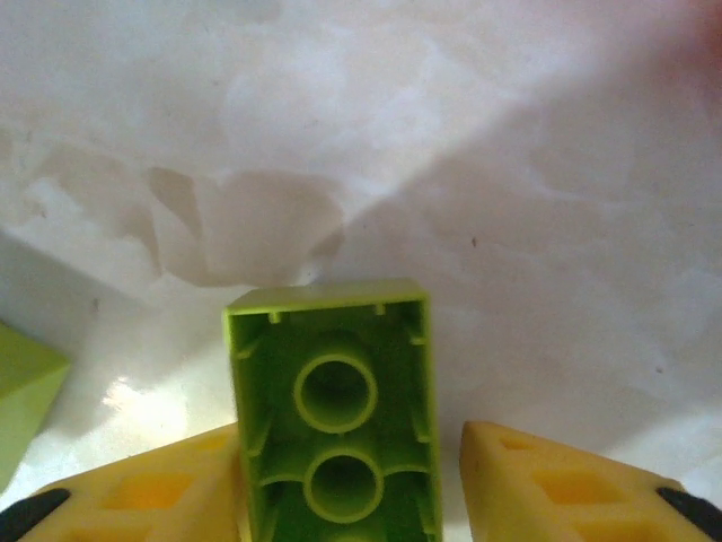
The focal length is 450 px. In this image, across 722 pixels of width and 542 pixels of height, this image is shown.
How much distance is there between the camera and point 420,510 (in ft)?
0.257

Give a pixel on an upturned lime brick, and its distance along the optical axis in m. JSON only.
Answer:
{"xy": [333, 395], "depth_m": 0.082}

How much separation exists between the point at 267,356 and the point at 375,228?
32 millimetres

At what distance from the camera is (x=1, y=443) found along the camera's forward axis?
0.078m

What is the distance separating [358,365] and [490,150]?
5.0 centimetres

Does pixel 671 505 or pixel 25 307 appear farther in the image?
pixel 25 307

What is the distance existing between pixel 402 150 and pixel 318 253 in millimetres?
26

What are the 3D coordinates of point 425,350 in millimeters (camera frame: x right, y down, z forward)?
(10, 12, 70)

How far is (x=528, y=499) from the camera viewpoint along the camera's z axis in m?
0.063

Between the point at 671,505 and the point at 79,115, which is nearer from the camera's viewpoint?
the point at 671,505

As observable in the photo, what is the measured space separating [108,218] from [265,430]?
0.052 m

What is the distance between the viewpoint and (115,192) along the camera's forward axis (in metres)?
0.087

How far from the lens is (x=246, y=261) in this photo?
89 millimetres

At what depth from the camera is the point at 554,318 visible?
92 mm

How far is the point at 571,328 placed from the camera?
93 millimetres

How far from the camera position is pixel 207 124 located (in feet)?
0.282

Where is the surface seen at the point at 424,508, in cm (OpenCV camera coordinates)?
(1.1, 4.1, 7.8)

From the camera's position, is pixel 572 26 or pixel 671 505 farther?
pixel 572 26
